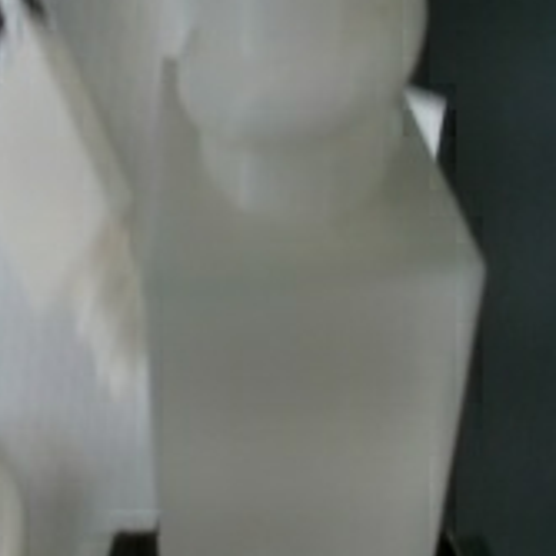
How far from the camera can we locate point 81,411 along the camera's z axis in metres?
0.194

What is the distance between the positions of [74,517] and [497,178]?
6.75 inches

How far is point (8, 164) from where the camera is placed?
156 millimetres

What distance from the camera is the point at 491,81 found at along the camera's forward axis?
190 mm

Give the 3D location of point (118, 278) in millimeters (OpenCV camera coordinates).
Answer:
(-53, 0, 171)

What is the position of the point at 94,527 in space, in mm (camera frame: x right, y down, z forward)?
(-70, 54, 198)

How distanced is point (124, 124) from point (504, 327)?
0.143 m

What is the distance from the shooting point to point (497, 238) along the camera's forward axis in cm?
19.4

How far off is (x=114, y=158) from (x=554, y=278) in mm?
159

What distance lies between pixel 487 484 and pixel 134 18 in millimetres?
160

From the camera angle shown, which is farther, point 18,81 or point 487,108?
point 487,108

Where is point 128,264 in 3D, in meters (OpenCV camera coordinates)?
(-0.050, -0.003, 0.174)

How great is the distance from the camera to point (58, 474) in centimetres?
19.6

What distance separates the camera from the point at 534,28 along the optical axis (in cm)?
18.9

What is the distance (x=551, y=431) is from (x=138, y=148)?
0.162 meters

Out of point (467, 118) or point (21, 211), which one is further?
point (467, 118)

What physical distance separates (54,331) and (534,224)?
0.176 metres

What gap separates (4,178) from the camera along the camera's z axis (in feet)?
0.512

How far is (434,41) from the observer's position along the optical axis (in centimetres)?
18.8

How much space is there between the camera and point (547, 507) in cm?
20.2

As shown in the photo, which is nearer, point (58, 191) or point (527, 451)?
point (58, 191)
